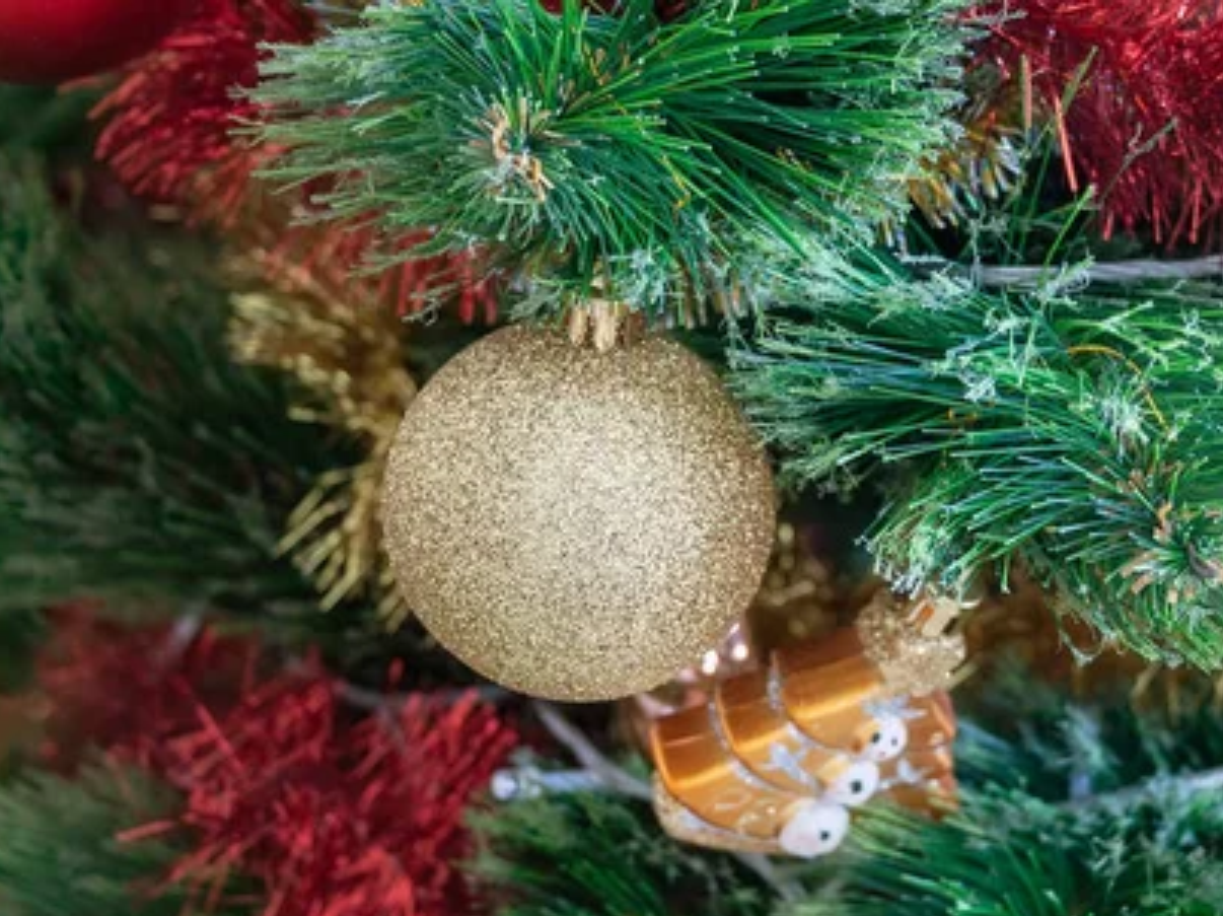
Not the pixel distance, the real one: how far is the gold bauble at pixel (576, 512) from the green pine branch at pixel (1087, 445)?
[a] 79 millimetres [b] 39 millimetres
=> [a]
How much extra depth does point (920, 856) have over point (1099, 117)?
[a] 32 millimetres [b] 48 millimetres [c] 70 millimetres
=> [c]
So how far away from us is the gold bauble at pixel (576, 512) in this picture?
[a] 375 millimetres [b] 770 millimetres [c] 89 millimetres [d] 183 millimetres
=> [a]
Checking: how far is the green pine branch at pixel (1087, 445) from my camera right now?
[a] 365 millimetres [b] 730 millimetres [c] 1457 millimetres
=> [a]
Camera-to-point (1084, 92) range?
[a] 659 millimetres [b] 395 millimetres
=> [b]
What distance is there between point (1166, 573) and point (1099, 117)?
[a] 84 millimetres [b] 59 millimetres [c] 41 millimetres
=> [a]
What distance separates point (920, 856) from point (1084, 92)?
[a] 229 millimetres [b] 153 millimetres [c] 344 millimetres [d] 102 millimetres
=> [b]
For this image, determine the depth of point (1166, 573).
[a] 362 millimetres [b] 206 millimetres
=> [a]
